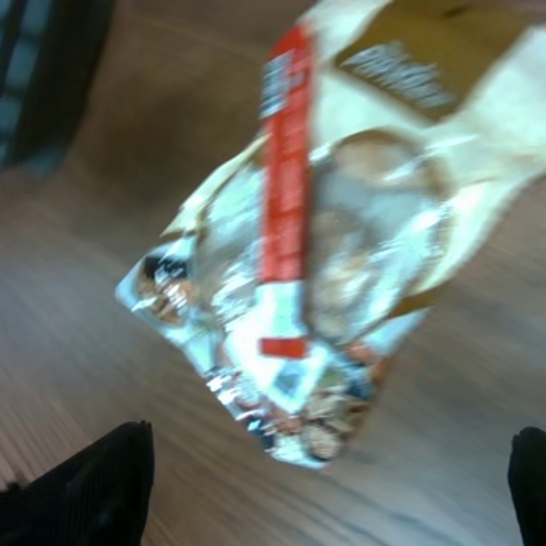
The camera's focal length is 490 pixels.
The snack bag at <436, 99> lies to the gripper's right.
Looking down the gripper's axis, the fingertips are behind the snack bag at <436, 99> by 142 mm.
